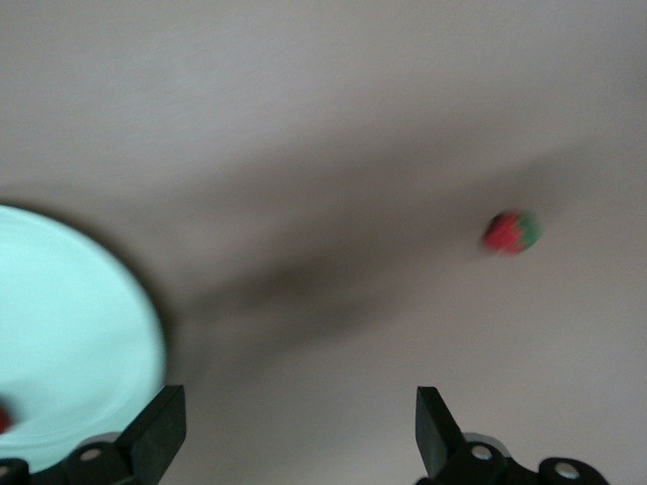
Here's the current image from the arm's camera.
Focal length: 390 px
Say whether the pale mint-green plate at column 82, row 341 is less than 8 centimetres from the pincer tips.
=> No.
